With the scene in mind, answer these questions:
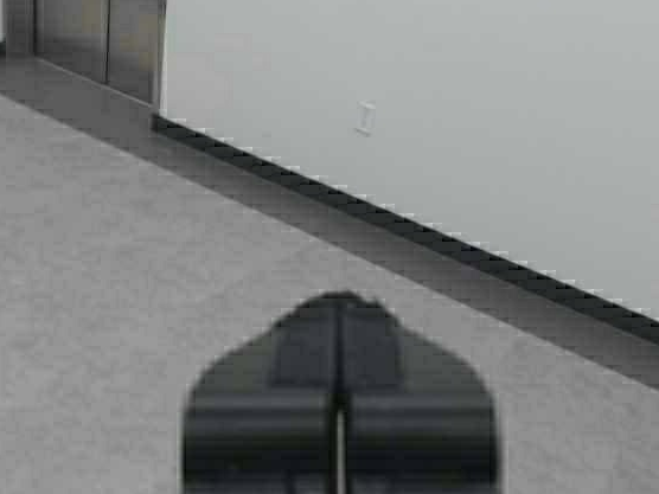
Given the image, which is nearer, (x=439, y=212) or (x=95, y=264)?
(x=95, y=264)

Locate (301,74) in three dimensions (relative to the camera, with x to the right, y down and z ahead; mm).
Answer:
(-110, -680, 3093)

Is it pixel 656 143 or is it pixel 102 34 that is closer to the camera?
pixel 656 143

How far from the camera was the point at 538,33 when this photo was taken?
2.560m

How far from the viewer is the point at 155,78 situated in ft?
11.511

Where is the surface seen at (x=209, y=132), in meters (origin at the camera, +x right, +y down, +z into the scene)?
(-0.525, -0.502, 3.438)

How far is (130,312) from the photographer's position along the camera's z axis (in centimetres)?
227.9

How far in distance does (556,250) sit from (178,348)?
4.520 feet

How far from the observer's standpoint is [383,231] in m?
3.075

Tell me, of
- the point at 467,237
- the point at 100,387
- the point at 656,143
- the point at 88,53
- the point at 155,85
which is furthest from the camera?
the point at 88,53

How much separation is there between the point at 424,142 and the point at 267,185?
744 mm

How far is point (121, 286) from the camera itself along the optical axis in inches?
94.56

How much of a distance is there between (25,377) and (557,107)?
5.996 feet

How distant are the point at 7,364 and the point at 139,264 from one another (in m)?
0.628

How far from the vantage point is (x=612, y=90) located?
97.85 inches

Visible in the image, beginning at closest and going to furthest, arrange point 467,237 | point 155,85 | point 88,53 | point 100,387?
point 100,387 < point 467,237 < point 155,85 < point 88,53

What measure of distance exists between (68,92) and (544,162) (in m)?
2.386

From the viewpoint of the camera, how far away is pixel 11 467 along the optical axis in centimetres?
168.3

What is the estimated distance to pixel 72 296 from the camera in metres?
2.307

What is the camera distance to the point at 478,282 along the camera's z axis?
282.4 centimetres

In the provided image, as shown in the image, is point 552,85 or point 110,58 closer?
point 552,85

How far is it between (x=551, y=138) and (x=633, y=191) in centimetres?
32.2

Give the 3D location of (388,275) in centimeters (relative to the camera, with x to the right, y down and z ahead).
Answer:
(20.7, 10.0, 275.8)
